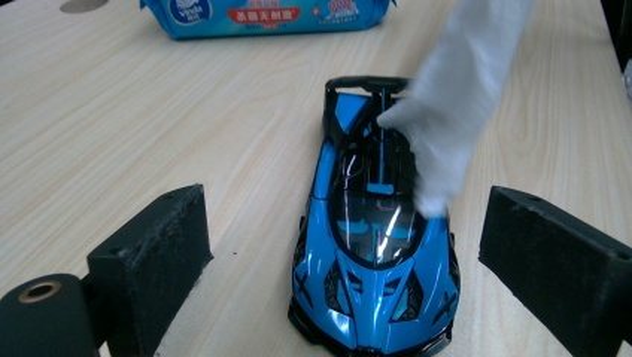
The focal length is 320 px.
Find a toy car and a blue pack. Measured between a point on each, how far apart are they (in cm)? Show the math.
Toy car: pixel (376, 280), depth ~ 12.6 cm
Blue pack: pixel (191, 18), depth ~ 27.5 cm
Difference in the image plane ~ 22.0 cm
Depth difference = 27.5 - 12.6 = 14.9 cm
Distance = sqrt(difference in the image plane**2 + depth difference**2) = sqrt(22.0**2 + 14.9**2) = 26.6 cm
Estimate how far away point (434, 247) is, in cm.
13.4
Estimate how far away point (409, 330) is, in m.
0.117
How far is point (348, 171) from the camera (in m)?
0.157
